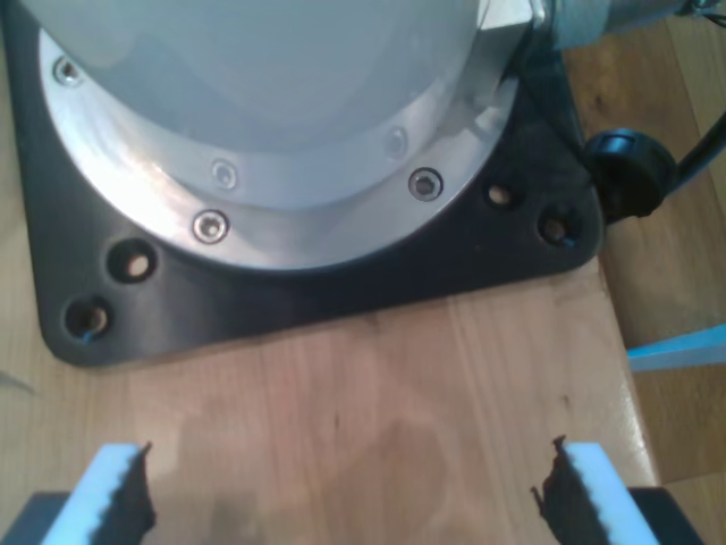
> Say the depth of the wooden bench at (363, 387). Reply in plain English.
The image puts the wooden bench at (363, 387) at a depth of 17.9 centimeters.
> Compare the spot at pixel (135, 78) with the black base plate at (342, 285): which one is closer to the camera? Reply in plain English.
Of the spot at pixel (135, 78) and the black base plate at (342, 285), the camera is closer to the spot at pixel (135, 78).
> Between the spot at pixel (542, 28) and the spot at pixel (602, 358), how much farther out is the latter? Reply in plain English.
The camera's distance to the spot at pixel (602, 358) is greater than its distance to the spot at pixel (542, 28) by 4.4 centimeters.
> Between the spot at pixel (301, 271) and the spot at pixel (678, 234), which is further from where the shot was taken? Reply in plain English.
Between the spot at pixel (678, 234) and the spot at pixel (301, 271), the more distant from the lens is the spot at pixel (678, 234).
> Camera-to-spot at pixel (100, 183) range? Reply in plain English.
The spot at pixel (100, 183) lies at roughly 16.5 centimeters from the camera.
> depth from camera for the spot at pixel (286, 208)
Reply in plain English.
Measured from the camera, the spot at pixel (286, 208) is 13.7 centimeters away.
> Estimate the true distance between the black base plate at (342, 285) and the spot at pixel (301, 271). Reply in plain English.
The black base plate at (342, 285) and the spot at pixel (301, 271) are 1.1 centimeters apart.
> how far is the wooden bench at (363, 387) from the spot at pixel (100, 183) in real life
Reply in plain English.
The spot at pixel (100, 183) and the wooden bench at (363, 387) are 8.2 centimeters apart.
